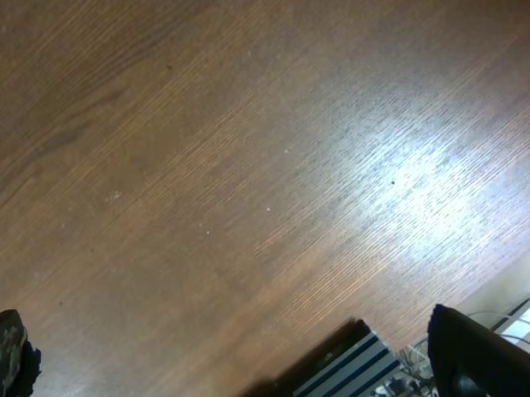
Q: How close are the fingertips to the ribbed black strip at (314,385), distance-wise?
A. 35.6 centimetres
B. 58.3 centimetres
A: A
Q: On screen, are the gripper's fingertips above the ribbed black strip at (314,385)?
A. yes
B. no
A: A
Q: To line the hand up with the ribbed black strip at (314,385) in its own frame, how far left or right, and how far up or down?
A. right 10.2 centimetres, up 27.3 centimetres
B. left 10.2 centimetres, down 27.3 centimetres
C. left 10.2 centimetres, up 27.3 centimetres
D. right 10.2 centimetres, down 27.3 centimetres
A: D
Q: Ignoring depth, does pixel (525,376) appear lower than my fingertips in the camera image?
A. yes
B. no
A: A
